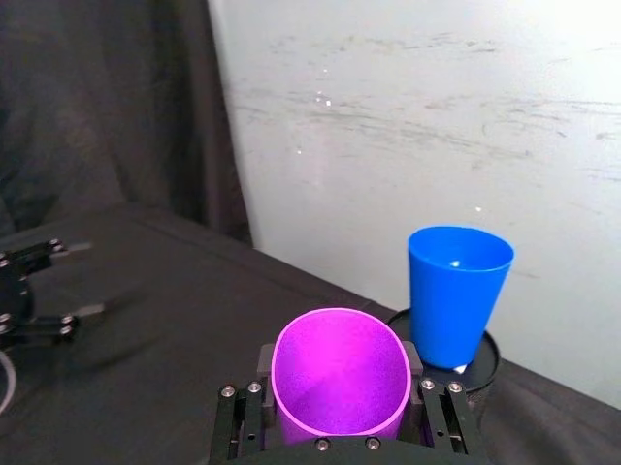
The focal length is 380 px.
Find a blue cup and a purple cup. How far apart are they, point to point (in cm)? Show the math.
Blue cup: pixel (456, 291), depth ≈ 22.0 cm
Purple cup: pixel (339, 368), depth ≈ 16.9 cm
Difference in the image plane ≈ 7.7 cm
Depth difference = 22.0 − 16.9 = 5.1 cm
Distance = √(difference in the image plane² + depth difference²) = √(7.7² + 5.1²) = 9.2 cm
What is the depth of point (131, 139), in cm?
77.2
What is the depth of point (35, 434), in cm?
32.2
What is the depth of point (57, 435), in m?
0.320
